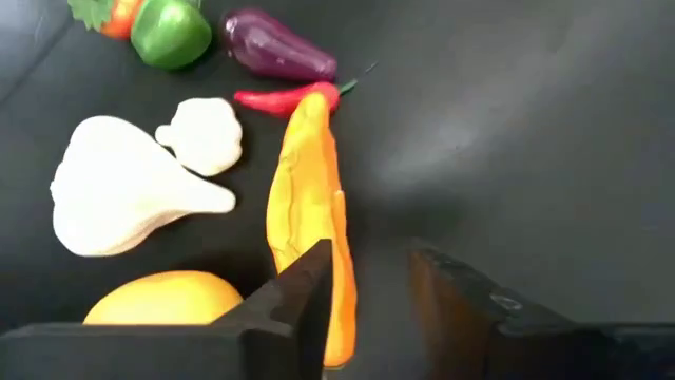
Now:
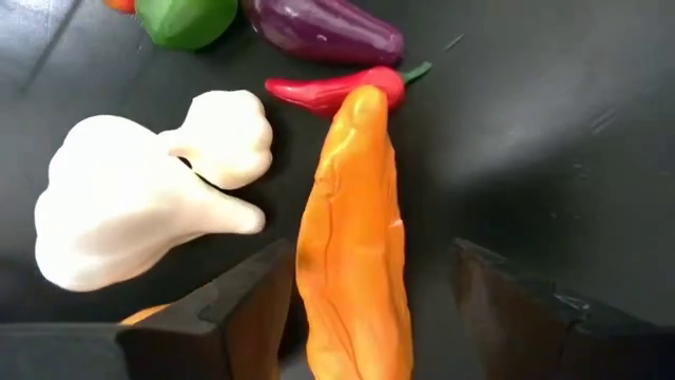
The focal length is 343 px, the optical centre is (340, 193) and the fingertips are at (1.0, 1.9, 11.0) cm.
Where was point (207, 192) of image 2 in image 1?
[190, 178]
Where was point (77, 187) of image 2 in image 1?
[88, 171]
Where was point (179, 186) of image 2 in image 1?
[169, 172]
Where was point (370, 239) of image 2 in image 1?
[321, 200]
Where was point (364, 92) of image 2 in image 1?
[313, 96]
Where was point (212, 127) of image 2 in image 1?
[196, 125]
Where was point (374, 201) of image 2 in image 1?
[323, 172]
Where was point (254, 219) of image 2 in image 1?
[228, 200]
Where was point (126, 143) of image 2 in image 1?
[123, 137]
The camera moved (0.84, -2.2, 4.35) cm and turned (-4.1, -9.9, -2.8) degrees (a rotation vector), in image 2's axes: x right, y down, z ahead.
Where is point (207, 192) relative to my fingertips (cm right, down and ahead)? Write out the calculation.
In image 1: (190, 178)
Lens distortion: small
Without the rotation = (190, 178) rotated by (4.1, 9.9, 2.8) degrees = (257, 149)
Disparity in x = 257 - 207 = 50 px
Pixels from centre = 257 - 340 = -83 px
Depth = (focal length · move right - pixels from centre · move ahead) / disparity = (343 · 0.84 - (-83) · 4.35) / 50 = (288.12 - (-361.05)) / 50 = 649.17 / 50 = 13.0 cm
Right of the camera = (x - centre x) · depth / focal length = (207 - 340) · 13.0 / 343 = -5.0 cm
Down from the camera = (y - centre y) · depth / focal length = (192 - 193) · 13.0 / 343 = 0.0 cm
Offset = (right, down, depth) - fingertips = (-5.0, 0.0, 13.0) - (1.0, 1.9, 11.0) = (-6.0, -1.9, 2.0) cm
Is that point where the fingertips would close? no
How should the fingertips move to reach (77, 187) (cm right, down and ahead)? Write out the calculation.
In image 1: (88, 171)
Lens distortion: small
Without the rotation = (88, 171) rotated by (4.1, 9.9, 2.8) degrees = (170, 140)
Disparity in x = 170 - 77 = 93 px
Pixels from centre = 170 - 340 = -170 px
Depth = (focal length · move right - pixels from centre · move ahead) / disparity = (343 · 0.84 - (-170) · 4.35) / 93 = (288.12 - (-739.5)) / 93 = 1027.62 / 93 = 11.0 cm
Right of the camera = (x - centre x) · depth / focal length = (77 - 340) · 11.0 / 343 = -8.4 cm
Down from the camera = (y - centre y) · depth / focal length = (187 - 193) · 11.0 / 343 = -0.2 cm
Offset = (right, down, depth) - fingertips = (-8.4, -0.2, 11.0) - (1.0, 1.9, 11.0) = (-9.4, -2.1, 0.0) cm
Is that point where the fingertips would close? no
